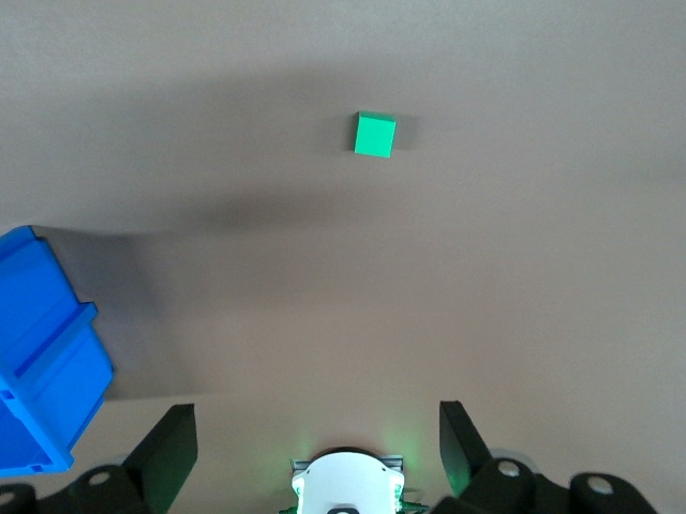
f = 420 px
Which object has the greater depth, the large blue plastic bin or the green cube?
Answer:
large blue plastic bin
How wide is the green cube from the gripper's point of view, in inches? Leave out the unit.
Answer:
1.3
